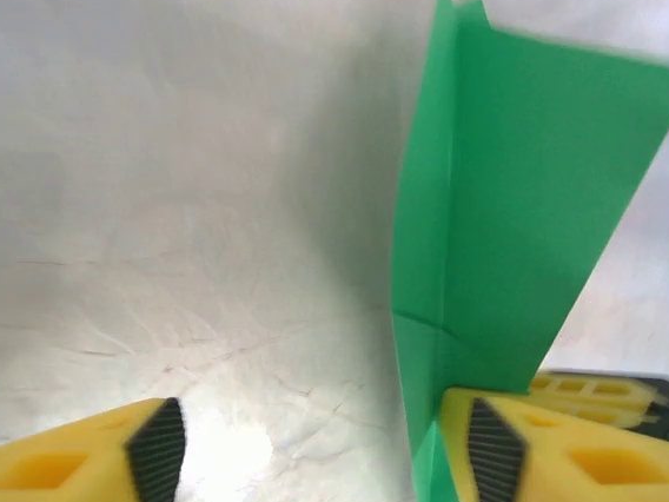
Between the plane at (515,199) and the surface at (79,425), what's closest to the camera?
the surface at (79,425)
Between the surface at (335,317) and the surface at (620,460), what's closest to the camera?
the surface at (620,460)
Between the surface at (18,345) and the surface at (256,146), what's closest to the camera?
the surface at (18,345)
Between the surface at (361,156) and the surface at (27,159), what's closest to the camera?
the surface at (27,159)
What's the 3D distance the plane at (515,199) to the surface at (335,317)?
about 70 millimetres
